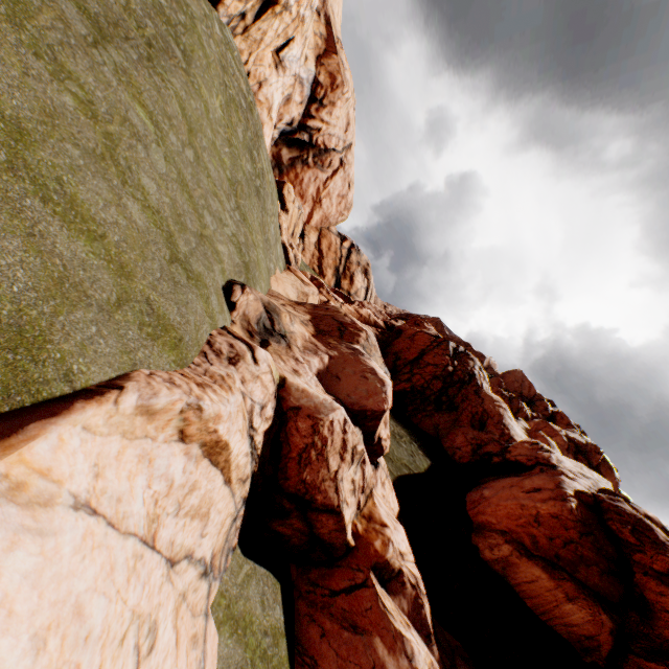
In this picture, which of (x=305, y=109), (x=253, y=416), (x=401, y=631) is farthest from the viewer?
(x=305, y=109)

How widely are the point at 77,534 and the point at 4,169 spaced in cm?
652

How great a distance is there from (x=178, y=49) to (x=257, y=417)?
17378mm

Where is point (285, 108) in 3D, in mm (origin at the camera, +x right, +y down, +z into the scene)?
(-5858, -27274, 40312)

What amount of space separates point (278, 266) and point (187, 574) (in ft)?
78.6

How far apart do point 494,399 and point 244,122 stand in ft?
116

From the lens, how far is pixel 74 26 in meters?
9.70

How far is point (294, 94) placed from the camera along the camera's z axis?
131 ft

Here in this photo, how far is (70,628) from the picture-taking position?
405cm

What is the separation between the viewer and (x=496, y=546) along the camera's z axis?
2022 cm

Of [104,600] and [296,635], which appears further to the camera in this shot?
[296,635]

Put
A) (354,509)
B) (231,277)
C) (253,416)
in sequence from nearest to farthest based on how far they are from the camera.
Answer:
(253,416)
(354,509)
(231,277)

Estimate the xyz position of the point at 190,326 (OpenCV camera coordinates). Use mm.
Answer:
(-4260, -232, 9914)

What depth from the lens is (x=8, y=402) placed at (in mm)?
4988

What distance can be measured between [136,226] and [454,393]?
35.2 m

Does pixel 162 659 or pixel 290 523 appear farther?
pixel 290 523

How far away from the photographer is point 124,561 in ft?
17.3

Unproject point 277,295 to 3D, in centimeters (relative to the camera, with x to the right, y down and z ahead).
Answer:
(-390, -268, 2291)

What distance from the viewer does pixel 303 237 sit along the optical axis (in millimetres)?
57000

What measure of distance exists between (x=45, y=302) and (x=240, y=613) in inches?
377

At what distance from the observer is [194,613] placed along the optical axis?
25.6ft

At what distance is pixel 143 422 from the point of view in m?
6.64

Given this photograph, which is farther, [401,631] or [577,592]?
[577,592]
